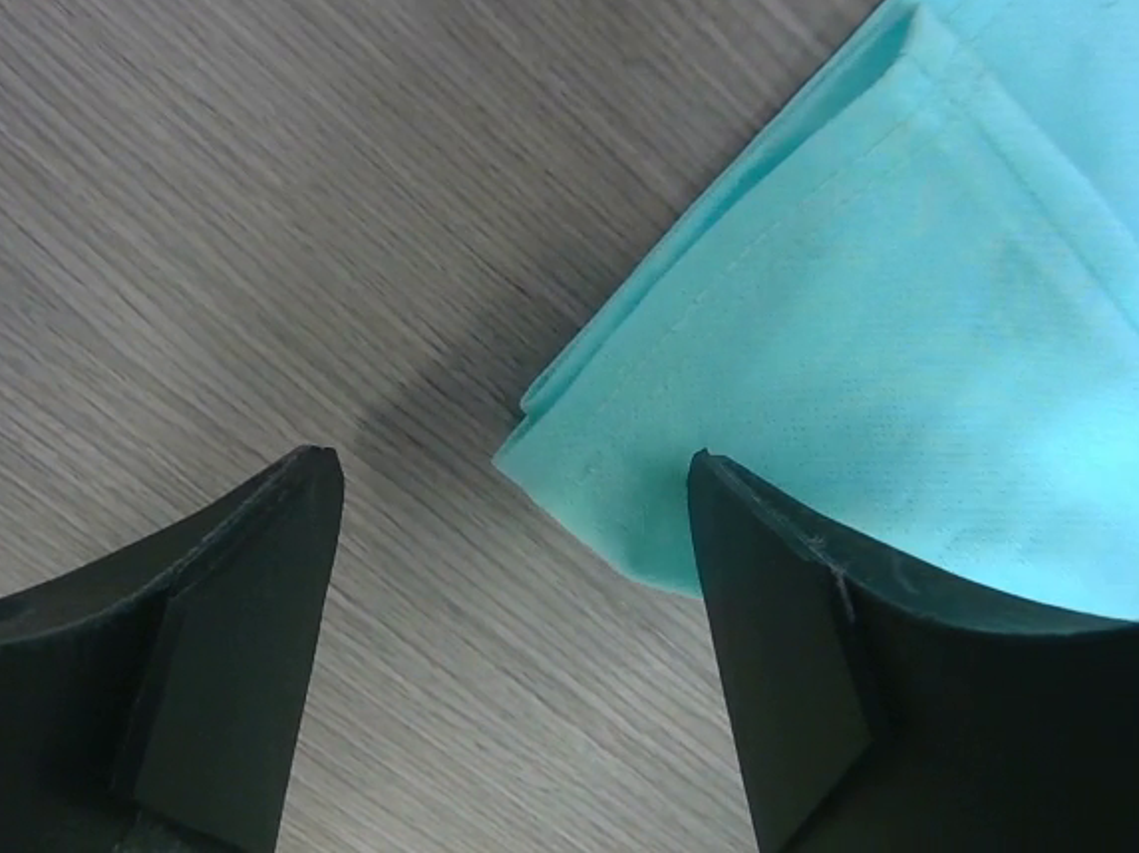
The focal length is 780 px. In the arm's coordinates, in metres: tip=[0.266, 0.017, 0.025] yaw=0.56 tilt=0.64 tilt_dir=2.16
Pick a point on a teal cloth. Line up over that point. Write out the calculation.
Teal cloth: at (901, 315)
Going straight down, the gripper lands at: (514, 458)
Offset right in the picture ≈ 0.076 m
Offset up in the picture ≈ 0.030 m
Picture right, in the arm's axes = (cos(yaw), sin(yaw)) = (cos(0.56), sin(0.56)) = (0.847, 0.531)
Picture up, in the arm's axes = (-sin(yaw), cos(yaw)) = (-0.531, 0.847)
Move = offset right * picture right + offset up * picture up = 0.076 * (0.847, 0.531) + 0.030 * (-0.531, 0.847) = (0.048, 0.066) m
Goal = tip + move = (0.266, 0.017) + (0.048, 0.066) = (0.314, 0.083) m
Length of the move = sqrt(0.048^2 + 0.066^2) = 0.082 m
Lined up to begin with (within 0.02 m)? 0.082 >= 0.02, so no
